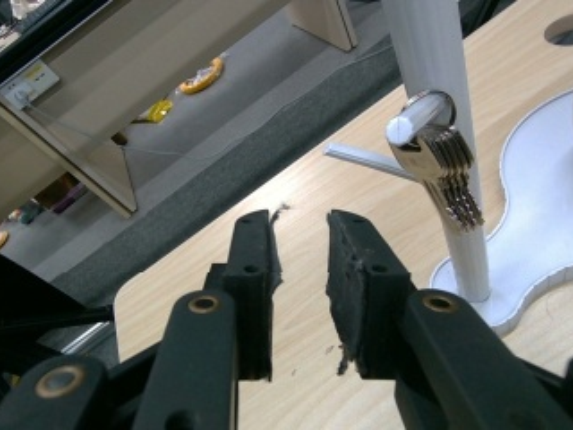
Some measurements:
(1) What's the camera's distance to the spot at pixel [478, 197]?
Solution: 7.0 inches
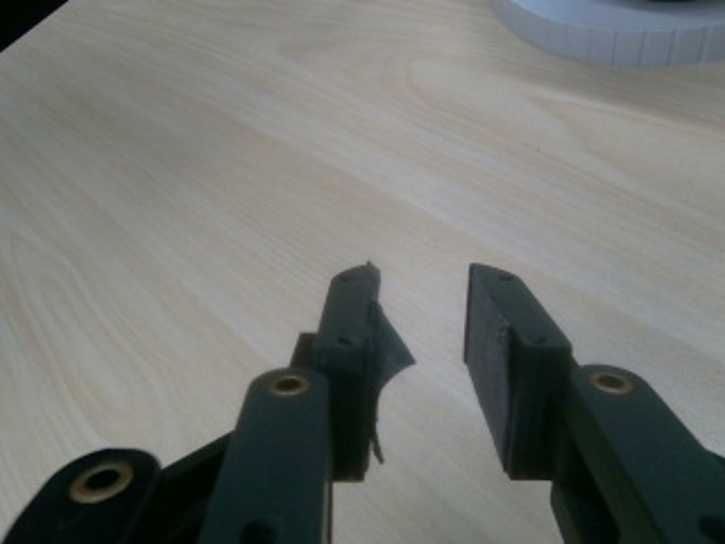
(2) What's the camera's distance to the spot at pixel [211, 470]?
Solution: 2.6 inches
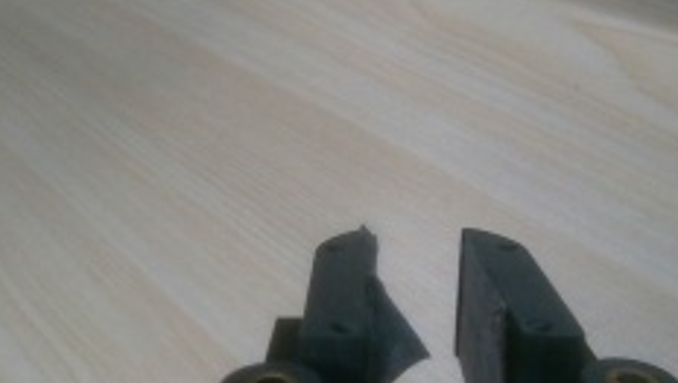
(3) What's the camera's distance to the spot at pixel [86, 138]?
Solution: 10.0 inches
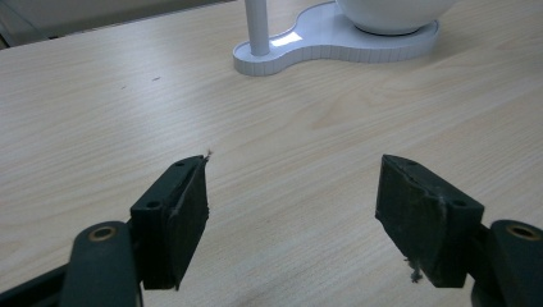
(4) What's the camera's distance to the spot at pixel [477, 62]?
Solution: 11.2 inches
